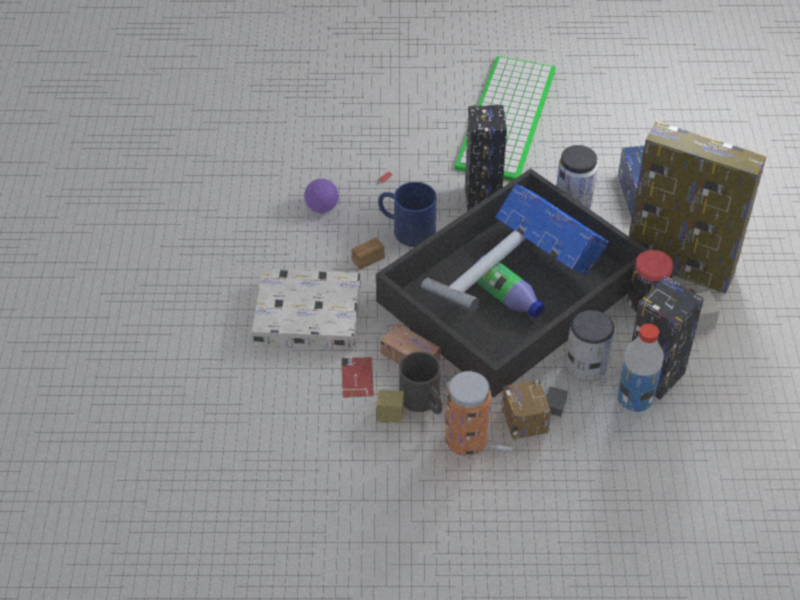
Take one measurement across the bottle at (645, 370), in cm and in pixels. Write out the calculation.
Actual span ≈ 6.0 cm
Endpoints: (623, 366), (659, 374)
Span in pixels = √((659 − 623)² + (374 − 366)²) = 37 px
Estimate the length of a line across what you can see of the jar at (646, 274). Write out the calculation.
Actual span ≈ 9.5 cm
Endpoints: (629, 291), (667, 255)
Span in pixels = √((667 − 629)² + (291 − 255)²) = 52 px
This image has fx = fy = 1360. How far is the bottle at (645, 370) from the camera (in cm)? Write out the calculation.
Depth = focal length × actual span / span in pixels = 1360 × 6.0 / 37 = 220.5 cm
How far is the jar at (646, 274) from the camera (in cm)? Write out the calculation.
Depth = focal length × actual span / span in pixels = 1360 × 9.5 / 52 = 248.5 cm
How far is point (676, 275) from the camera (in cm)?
252.0
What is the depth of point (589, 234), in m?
2.416
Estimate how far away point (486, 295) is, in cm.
249.1
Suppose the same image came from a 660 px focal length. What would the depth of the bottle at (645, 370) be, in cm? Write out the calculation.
Depth = focal length × actual span / span in pixels = 660 × 6.0 / 37 = 107.0 cm
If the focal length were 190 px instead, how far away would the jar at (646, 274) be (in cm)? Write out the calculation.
Depth = focal length × actual span / span in pixels = 190 × 9.5 / 52 = 34.7 cm
